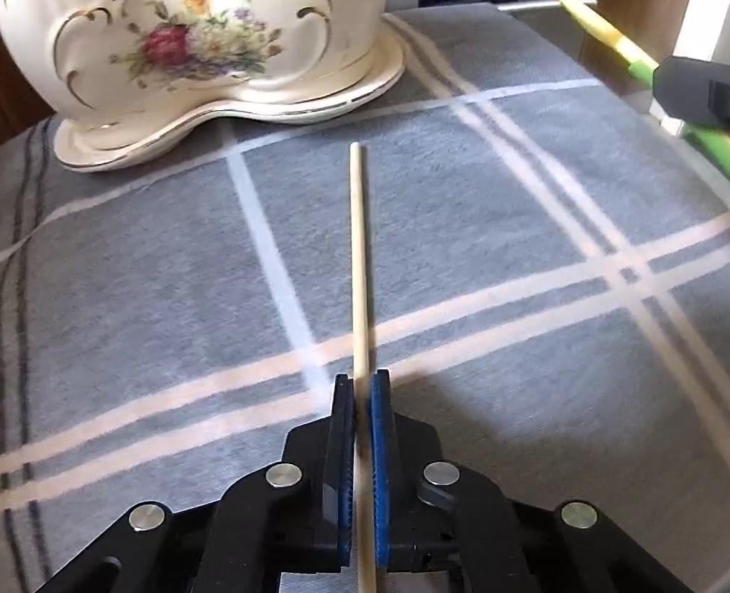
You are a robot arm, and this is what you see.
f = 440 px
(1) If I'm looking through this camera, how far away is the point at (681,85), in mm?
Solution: ~90 mm.
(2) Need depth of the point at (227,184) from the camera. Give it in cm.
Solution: ~18 cm.
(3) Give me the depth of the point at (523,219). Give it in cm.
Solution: ~16 cm.
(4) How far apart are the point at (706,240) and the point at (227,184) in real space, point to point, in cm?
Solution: ~22 cm.
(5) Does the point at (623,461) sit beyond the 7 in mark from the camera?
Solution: No.
